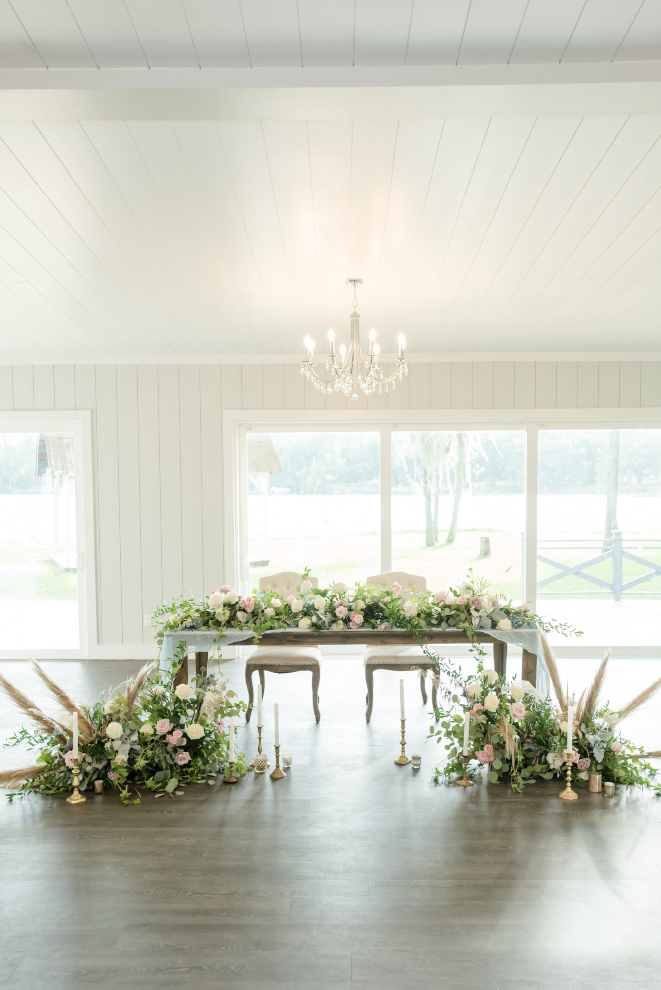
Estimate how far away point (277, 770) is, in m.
3.055
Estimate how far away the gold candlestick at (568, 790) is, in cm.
282.4
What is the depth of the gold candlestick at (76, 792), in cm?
284.0
